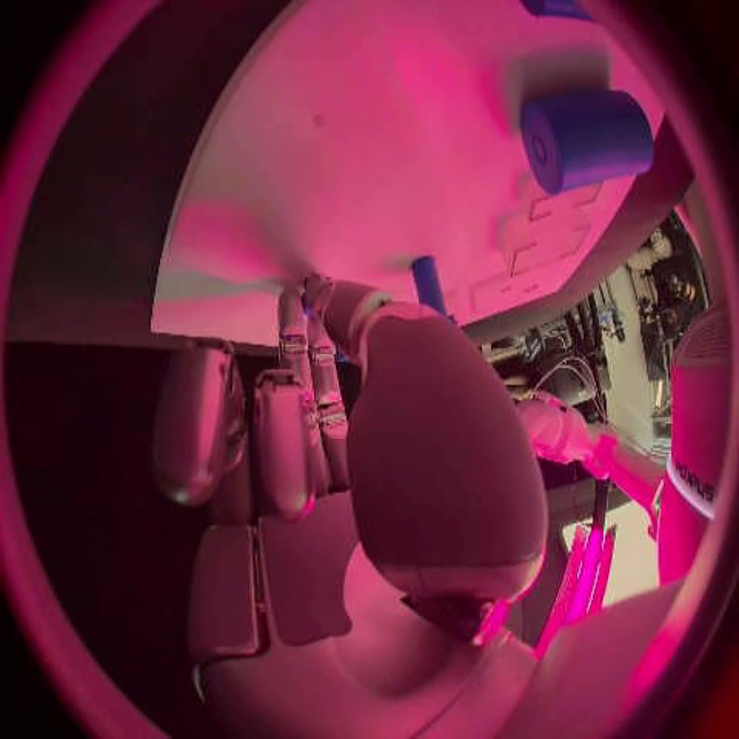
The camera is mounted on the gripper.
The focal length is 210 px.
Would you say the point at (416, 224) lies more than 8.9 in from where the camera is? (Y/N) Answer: N.
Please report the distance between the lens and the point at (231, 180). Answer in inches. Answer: 2.4 in.
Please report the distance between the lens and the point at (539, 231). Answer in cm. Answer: 10.0 cm.
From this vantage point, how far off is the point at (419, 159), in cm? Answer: 7.4 cm.
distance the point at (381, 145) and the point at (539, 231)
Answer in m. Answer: 0.117 m.
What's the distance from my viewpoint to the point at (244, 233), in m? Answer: 0.087 m.
